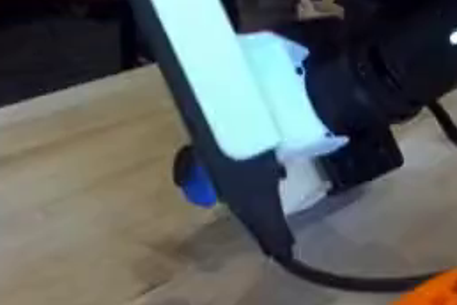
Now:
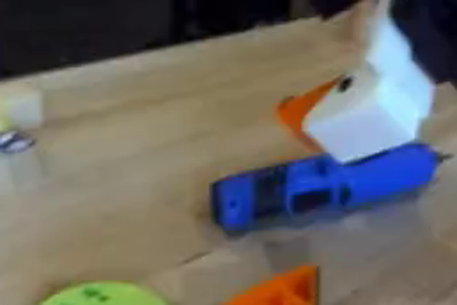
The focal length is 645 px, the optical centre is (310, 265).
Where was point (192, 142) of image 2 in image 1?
[137, 171]
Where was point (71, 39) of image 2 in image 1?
[18, 81]
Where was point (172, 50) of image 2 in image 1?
[111, 80]
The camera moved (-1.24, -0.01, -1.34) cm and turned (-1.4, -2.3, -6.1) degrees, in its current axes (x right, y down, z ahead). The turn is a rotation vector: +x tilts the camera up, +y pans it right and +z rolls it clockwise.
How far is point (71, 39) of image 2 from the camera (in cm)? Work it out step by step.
In image 1: (18, 81)
Lens distortion: small
Corrected for the turn = (18, 81) rotated by (1.4, 2.3, 6.1) degrees = (68, 39)
Parallax in x = 68 - 71 = -3 px, too small to triangulate
Estimated depth ~ 282.2 cm
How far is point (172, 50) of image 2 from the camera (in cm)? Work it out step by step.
In image 1: (111, 80)
Lens distortion: small
Corrected for the turn = (111, 80) rotated by (1.4, 2.3, 6.1) degrees = (159, 46)
Parallax in x = 159 - 172 = -13 px
Pixels from centre = 159 - 310 = -151 px
Depth = (focal length * move right - pixels from centre * move ahead) / parallax = (645 * (-1.24) - (-151) * (-1.34)) / (-13) = (-799.8 - 202.34) / (-13) = -1002.14 / (-13) = 77.1 cm
